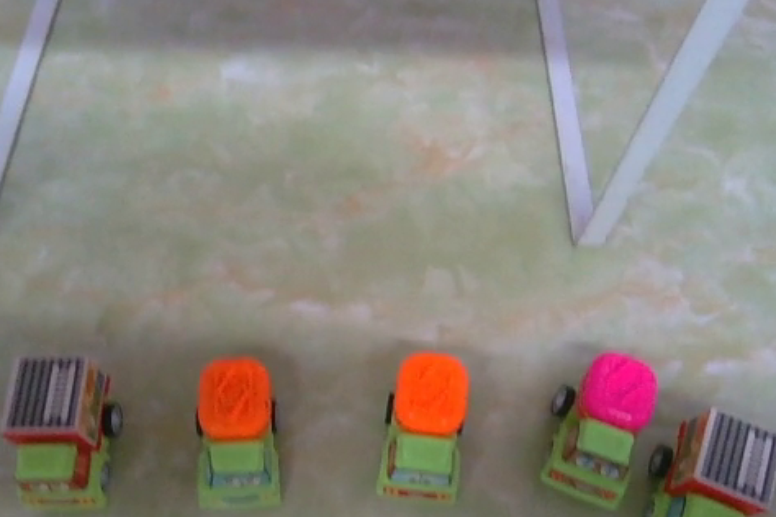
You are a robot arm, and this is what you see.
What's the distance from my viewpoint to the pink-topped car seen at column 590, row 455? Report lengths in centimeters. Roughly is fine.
22 cm.
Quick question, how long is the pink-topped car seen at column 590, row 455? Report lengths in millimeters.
56 mm.
